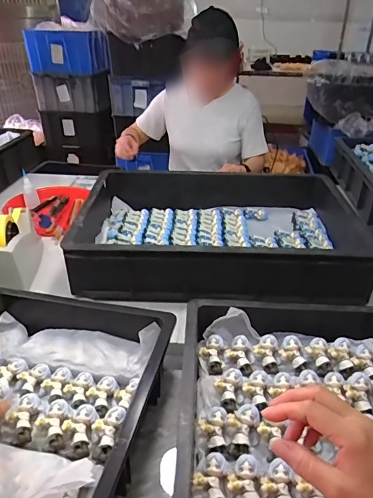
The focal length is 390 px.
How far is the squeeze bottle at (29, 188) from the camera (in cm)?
109.4
